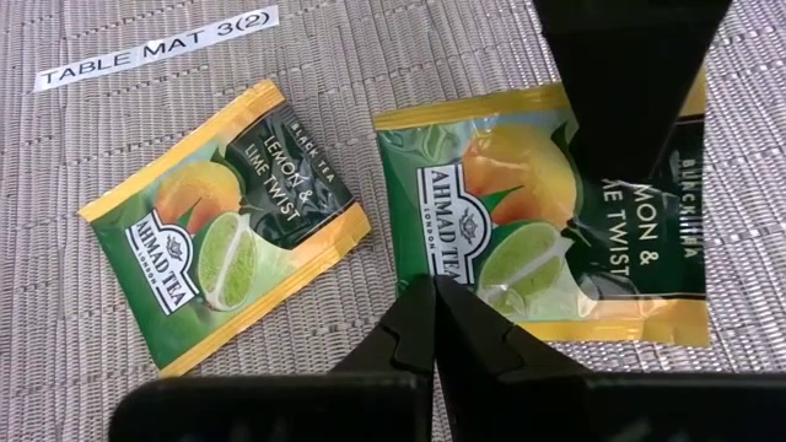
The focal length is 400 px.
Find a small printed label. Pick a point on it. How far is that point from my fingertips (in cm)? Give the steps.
Where the fingertips would meet: at (436, 288), depth ≈ 10.9 cm
Small printed label: at (455, 215), depth ≈ 9.7 cm
Forward = object depth - fingertip depth = 9.7 - 10.9 = -1.2 cm
Right of the fingertips ≈ 0.3 cm
Down from the fingertips ≈ -2.0 cm
Distance = √(forward² + right² + down²) = √((-1.2)² + 0.3² + (-2.0)²) = 2.4 cm
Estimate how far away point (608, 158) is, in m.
0.09
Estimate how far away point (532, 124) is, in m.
0.09
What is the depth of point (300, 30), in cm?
13.0
